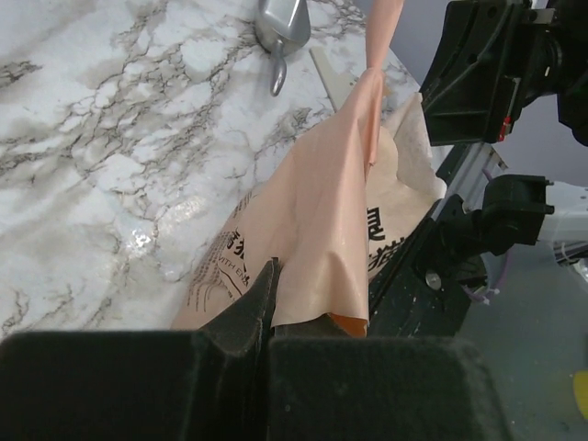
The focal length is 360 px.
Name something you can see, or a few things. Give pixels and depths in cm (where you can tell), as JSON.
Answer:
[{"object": "film", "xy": [321, 211]}, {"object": "small metal scoop", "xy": [280, 28], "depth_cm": 46.2}]

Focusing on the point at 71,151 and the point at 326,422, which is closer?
the point at 326,422

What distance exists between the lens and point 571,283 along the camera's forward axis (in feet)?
2.383

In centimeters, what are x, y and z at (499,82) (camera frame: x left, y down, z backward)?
(-15.3, -10.8, -26.9)

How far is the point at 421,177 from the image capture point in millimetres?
219

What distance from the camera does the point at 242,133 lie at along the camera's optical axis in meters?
0.421

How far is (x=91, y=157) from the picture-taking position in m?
0.321

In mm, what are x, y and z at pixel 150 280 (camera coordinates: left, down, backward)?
(127, 48, -312)

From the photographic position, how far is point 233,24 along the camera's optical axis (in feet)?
1.559

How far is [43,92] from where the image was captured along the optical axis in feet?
1.043

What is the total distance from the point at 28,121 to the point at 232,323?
325 mm

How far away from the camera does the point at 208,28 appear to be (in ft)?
1.474

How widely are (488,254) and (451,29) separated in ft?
1.432

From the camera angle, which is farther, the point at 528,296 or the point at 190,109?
the point at 528,296

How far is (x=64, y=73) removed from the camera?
0.334 metres

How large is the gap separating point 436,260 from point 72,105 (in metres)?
0.479

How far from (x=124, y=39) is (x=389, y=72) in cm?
44.6

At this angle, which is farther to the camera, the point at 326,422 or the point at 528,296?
the point at 528,296
